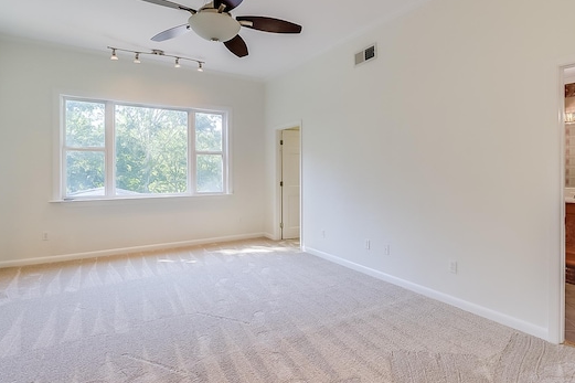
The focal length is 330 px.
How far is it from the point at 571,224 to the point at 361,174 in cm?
253

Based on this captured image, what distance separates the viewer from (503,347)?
7.57 feet

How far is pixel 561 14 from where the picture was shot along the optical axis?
2.23 m

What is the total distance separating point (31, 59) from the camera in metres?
4.55

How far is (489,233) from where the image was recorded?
9.01 feet

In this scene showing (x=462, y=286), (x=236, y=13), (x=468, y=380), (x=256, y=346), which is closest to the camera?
(x=468, y=380)

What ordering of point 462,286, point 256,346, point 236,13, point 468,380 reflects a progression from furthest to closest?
point 236,13 > point 462,286 > point 256,346 > point 468,380

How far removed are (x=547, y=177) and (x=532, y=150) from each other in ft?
0.76

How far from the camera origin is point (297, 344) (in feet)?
7.99

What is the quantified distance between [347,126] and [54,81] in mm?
4125

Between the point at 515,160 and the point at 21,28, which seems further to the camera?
the point at 21,28

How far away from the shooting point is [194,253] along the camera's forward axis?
5.22 metres

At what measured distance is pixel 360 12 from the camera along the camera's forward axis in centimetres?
350

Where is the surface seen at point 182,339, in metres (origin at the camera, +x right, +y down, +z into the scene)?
(-0.79, 1.12, 2.55)

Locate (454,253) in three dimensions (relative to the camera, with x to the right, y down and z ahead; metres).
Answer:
(1.59, 0.58, 3.04)

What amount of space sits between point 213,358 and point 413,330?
5.06 ft

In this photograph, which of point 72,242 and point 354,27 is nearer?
point 354,27

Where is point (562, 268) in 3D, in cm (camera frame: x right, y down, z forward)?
(202, 57, 231)

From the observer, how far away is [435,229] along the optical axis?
3188 mm

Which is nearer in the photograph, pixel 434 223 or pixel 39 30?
pixel 434 223

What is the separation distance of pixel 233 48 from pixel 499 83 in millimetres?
2535

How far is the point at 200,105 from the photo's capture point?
5725 millimetres

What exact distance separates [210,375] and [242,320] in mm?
770
